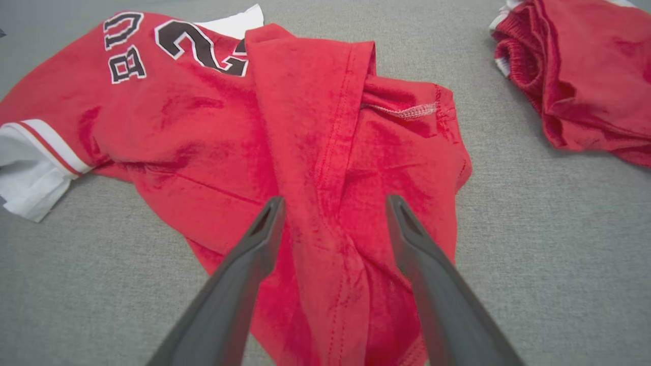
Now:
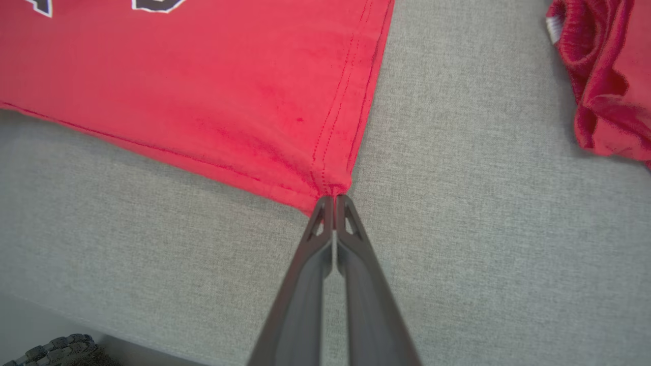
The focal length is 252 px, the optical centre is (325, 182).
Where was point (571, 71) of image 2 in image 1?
[528, 92]
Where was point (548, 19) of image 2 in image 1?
[496, 60]
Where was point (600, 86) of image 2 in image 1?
[554, 95]
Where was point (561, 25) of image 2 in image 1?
[508, 62]
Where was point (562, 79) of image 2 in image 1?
[522, 101]
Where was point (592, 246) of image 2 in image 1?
[598, 232]
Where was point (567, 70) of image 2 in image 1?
[524, 93]
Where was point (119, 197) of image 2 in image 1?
[133, 251]
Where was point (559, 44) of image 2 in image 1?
[511, 76]
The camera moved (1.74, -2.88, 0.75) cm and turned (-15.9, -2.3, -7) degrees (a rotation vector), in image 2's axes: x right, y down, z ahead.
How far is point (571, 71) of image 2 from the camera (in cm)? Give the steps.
Match in image 1: (528, 92)
Lens distortion: too large to triangulate
Depth ≈ 16.2 cm
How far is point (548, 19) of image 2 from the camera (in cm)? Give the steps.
Match in image 1: (496, 60)
Lens distortion: too large to triangulate
Depth ≈ 17.5 cm
